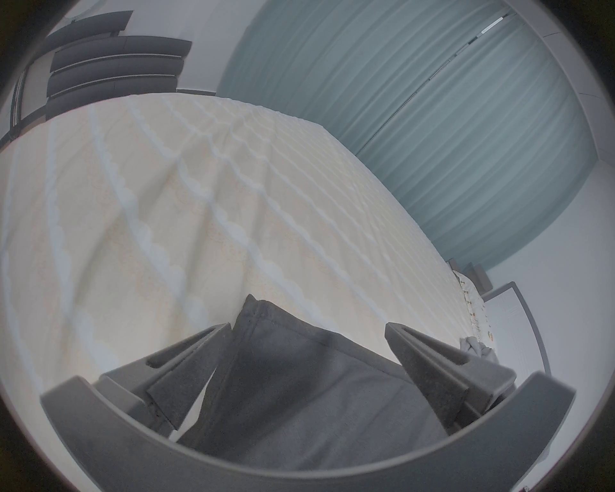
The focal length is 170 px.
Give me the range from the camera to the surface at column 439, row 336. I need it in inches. 12.4
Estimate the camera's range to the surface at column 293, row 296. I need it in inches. 6.3
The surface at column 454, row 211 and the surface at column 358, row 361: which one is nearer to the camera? surface at column 358, row 361
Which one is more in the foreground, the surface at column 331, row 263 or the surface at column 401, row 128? surface at column 331, row 263
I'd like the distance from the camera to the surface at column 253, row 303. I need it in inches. 5.1
